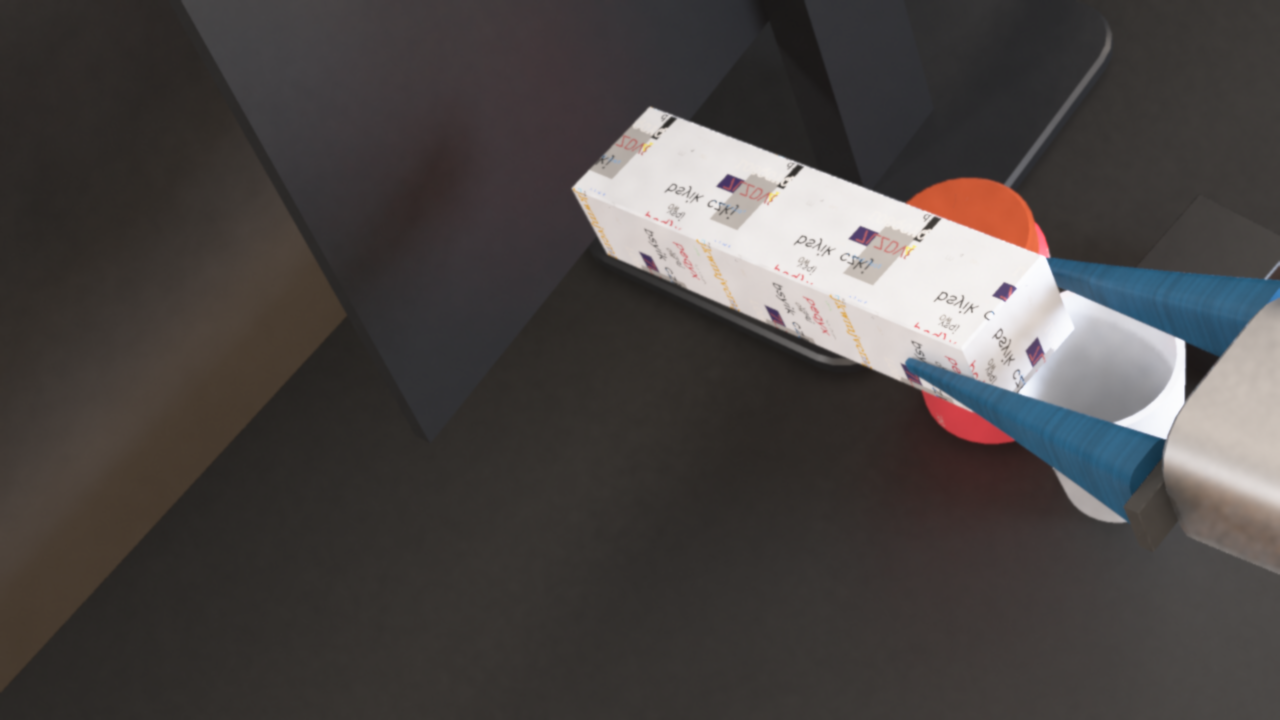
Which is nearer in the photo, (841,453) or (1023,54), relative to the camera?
(841,453)

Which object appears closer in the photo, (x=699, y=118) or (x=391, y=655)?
(x=391, y=655)

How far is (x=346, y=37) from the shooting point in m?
1.096

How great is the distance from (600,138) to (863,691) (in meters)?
0.248

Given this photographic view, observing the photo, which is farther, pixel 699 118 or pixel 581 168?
pixel 699 118

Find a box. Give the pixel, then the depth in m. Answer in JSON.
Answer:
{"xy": [823, 256], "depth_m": 1.039}

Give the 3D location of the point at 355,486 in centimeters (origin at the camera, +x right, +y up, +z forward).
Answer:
(-12.6, -5.6, 138.1)

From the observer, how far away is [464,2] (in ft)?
3.748

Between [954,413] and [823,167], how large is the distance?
0.507 ft

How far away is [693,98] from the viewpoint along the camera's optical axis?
4.240ft

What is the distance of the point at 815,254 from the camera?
1.041 metres

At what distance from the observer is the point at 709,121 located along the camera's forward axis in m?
1.435

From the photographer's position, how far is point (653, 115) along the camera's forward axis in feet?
3.678

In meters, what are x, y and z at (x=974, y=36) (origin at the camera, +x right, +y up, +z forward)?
(0.153, 0.148, 1.424)

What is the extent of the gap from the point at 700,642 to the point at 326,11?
13.56 inches

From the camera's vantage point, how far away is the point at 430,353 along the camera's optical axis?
1.211m

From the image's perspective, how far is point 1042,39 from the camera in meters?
1.413

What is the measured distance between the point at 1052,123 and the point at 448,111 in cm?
34.1
